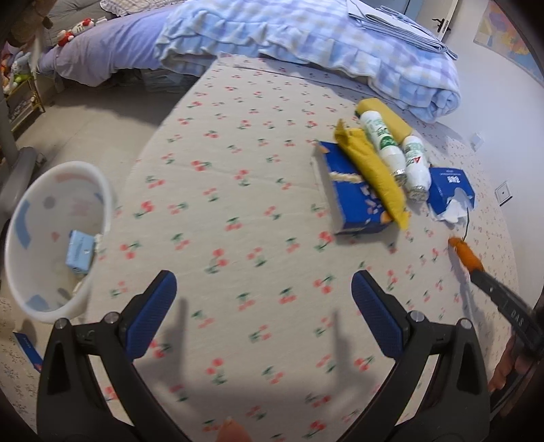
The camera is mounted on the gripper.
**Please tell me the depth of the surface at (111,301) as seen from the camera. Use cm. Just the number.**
11.3

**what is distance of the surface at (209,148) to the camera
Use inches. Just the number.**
7.8

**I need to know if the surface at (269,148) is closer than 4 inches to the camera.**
No

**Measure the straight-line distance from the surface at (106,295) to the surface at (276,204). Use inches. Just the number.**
6.2

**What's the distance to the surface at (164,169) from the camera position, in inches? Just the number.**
7.0

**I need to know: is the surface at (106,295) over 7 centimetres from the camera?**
Yes

